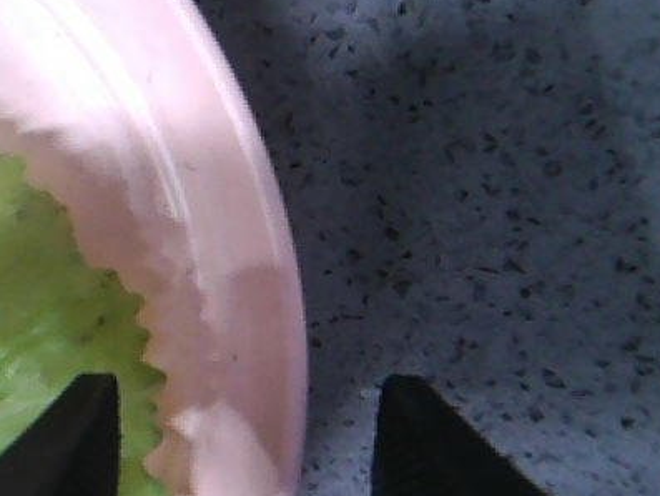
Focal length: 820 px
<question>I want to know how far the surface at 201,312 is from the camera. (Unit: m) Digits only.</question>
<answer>0.125</answer>
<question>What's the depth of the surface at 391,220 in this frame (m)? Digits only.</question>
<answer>0.140</answer>
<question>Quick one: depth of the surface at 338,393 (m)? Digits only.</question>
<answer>0.146</answer>
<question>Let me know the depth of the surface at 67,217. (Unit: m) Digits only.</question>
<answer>0.128</answer>
